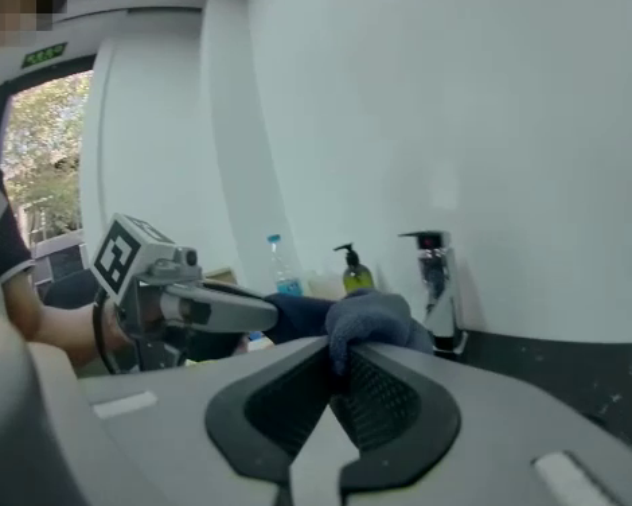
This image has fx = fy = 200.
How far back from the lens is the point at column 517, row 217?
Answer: 18.6 centimetres
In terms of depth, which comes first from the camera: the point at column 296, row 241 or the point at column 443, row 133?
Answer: the point at column 443, row 133
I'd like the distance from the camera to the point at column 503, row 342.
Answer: 20.8 centimetres
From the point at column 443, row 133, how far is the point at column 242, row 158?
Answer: 62.4 centimetres
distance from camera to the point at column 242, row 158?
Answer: 64.7 centimetres
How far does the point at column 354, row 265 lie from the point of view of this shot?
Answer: 38.0 centimetres
